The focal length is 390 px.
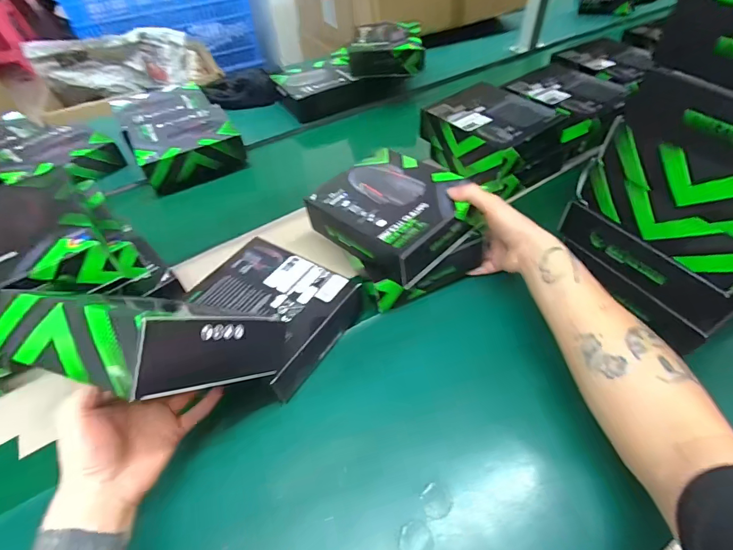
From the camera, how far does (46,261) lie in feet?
1.288

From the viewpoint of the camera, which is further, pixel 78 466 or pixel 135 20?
pixel 135 20

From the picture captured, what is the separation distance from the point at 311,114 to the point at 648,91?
82.2 centimetres

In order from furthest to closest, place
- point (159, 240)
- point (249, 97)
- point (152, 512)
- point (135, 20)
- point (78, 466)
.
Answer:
point (135, 20) → point (249, 97) → point (159, 240) → point (152, 512) → point (78, 466)

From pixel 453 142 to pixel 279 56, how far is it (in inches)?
52.55

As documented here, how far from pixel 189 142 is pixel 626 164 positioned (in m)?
0.683

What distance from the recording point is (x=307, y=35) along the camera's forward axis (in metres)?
1.533

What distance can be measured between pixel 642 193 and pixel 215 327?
1.442 ft

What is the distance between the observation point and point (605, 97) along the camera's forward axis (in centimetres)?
63.8

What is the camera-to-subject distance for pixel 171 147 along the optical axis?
2.276 feet

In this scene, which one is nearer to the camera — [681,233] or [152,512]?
[152,512]

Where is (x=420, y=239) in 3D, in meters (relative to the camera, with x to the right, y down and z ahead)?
(0.060, -0.040, 0.431)

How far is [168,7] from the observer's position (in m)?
1.433

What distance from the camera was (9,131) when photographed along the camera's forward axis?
768mm

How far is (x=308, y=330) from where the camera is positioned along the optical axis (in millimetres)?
431

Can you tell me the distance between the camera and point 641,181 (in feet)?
1.314

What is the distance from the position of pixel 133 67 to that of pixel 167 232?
3.303ft

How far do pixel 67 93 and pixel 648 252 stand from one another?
1.654 metres

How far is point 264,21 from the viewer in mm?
1573

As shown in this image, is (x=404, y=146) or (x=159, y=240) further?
(x=404, y=146)

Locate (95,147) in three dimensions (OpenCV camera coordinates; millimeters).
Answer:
(-501, -237, 715)

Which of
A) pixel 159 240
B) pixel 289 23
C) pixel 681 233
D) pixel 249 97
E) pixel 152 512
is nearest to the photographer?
pixel 152 512

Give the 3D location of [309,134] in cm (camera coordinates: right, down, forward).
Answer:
(-13.6, -33.7, 92.5)
